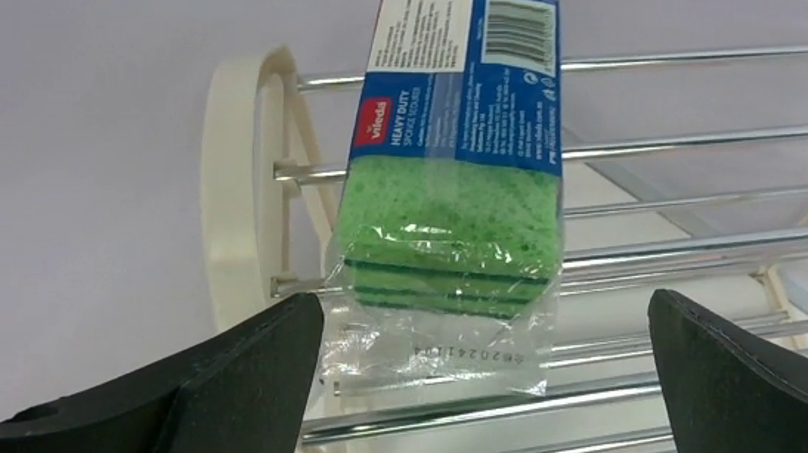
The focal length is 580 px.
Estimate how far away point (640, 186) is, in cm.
67.2
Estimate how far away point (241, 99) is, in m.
0.199
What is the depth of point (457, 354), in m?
0.194
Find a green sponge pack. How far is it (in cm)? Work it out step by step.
Pixel: (448, 245)
Edge pixels: (348, 179), (560, 193)
Size in pixels = √((560 − 348)² + (193 − 179)²) = 212 px
True size ≈ 7.0 cm
Distance = focal length × true size / size in pixels = 580 × 7.0 / 212 = 19.2 cm
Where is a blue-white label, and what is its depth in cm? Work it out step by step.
Pixel: (464, 65)
Edge pixels: (367, 69), (559, 84)
Size in pixels = √((559 − 367)² + (84 − 69)²) = 193 px
True size ≈ 7.1 cm
Distance = focal length × true size / size in pixels = 580 × 7.1 / 193 = 21.3 cm
